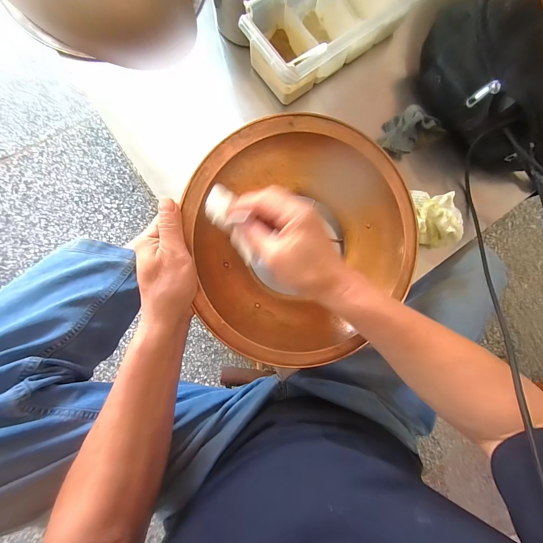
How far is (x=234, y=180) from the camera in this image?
1.001 ft

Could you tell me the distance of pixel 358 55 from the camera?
15.35 inches

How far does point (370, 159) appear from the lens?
317 millimetres

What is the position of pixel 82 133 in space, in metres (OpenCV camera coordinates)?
(-0.582, -0.426, 0.809)

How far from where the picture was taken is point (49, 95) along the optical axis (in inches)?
31.96

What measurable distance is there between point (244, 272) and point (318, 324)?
123 millimetres

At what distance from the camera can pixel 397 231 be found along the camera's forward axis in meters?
0.334

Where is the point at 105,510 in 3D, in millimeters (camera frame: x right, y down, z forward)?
(-151, 217, 240)

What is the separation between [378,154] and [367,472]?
1.154ft

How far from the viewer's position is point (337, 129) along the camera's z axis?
0.305 meters

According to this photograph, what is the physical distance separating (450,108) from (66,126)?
1012 millimetres

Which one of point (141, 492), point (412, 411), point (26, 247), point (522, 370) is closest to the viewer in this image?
point (141, 492)

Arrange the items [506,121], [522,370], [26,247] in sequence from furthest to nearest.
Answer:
[522,370], [26,247], [506,121]

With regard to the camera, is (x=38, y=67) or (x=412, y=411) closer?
(x=412, y=411)

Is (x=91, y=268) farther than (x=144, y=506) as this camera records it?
Yes

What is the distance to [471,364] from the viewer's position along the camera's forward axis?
9.42 inches

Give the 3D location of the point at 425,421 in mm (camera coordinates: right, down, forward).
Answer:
(234, 226, 391)

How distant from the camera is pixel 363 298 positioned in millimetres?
245

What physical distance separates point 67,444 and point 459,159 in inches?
24.56

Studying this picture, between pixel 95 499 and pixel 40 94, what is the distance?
3.582 feet

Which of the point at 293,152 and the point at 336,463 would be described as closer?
the point at 336,463

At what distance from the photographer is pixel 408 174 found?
41.4 centimetres

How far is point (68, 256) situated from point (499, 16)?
638 millimetres
